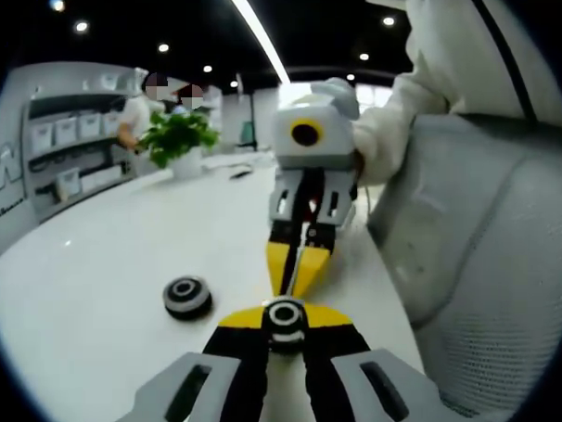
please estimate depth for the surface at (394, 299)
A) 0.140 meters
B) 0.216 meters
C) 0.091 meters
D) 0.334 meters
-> A
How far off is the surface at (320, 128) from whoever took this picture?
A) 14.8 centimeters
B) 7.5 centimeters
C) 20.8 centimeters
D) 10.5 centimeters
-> A
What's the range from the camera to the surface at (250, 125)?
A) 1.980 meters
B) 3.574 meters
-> A
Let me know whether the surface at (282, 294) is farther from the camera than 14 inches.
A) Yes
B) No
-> B
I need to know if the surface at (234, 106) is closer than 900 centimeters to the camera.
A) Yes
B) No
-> A
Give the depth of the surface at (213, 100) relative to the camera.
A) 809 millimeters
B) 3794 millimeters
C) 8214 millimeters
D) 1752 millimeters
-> B
